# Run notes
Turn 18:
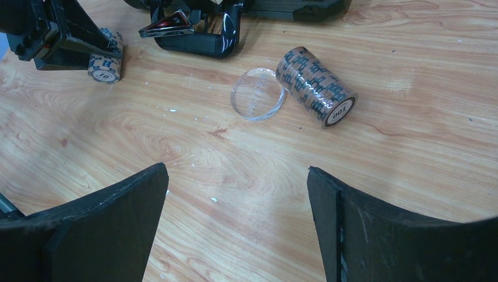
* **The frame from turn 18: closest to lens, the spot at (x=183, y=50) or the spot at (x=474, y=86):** the spot at (x=474, y=86)
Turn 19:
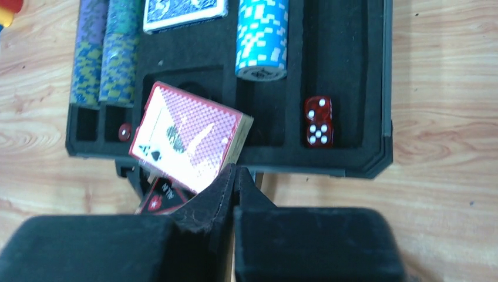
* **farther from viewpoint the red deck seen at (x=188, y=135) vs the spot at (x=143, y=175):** the spot at (x=143, y=175)
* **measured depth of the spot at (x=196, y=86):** 23 centimetres
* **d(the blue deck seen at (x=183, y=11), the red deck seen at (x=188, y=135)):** 12 centimetres
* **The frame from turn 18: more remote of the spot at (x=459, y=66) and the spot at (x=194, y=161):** the spot at (x=194, y=161)
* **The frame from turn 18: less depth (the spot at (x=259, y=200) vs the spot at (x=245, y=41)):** the spot at (x=259, y=200)
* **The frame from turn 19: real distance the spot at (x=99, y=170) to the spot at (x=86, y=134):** 7 centimetres
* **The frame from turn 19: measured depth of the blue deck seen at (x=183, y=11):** 22 centimetres
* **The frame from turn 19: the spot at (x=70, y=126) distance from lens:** 29 centimetres
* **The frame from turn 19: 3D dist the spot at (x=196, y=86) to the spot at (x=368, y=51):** 14 centimetres
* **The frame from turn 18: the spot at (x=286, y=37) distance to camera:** 28 centimetres
